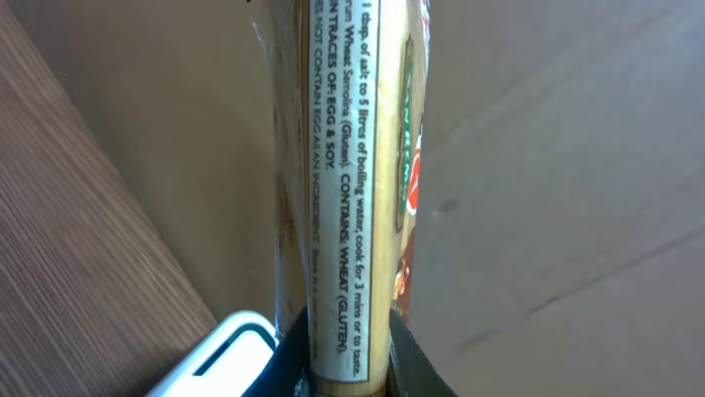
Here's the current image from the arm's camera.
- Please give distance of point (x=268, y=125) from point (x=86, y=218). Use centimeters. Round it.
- 16 centimeters
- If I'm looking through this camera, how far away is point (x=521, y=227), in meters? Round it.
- 0.26 meters
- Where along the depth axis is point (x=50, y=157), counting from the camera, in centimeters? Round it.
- 29 centimeters
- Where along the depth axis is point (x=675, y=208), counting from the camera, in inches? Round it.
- 9 inches
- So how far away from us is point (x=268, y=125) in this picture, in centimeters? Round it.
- 30 centimeters
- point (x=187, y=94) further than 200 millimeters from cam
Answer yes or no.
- yes
